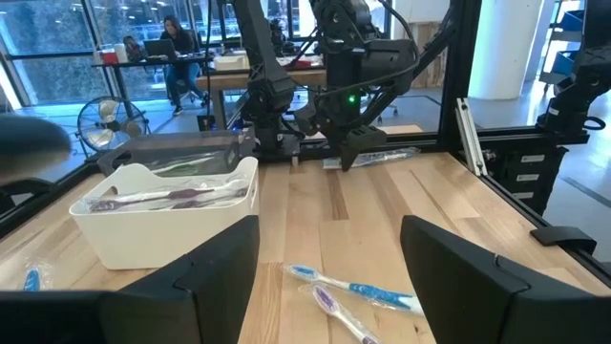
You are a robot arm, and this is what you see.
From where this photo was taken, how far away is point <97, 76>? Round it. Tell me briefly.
Roughly 3.95 m.
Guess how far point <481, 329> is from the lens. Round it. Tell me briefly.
0.07 m from the camera.
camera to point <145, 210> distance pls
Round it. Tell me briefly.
0.32 m, roughly.
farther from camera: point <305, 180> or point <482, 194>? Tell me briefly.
I think point <305, 180>.
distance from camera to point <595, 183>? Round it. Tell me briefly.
2.12 m.
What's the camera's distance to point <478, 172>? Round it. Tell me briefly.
I'd estimate 0.53 m.
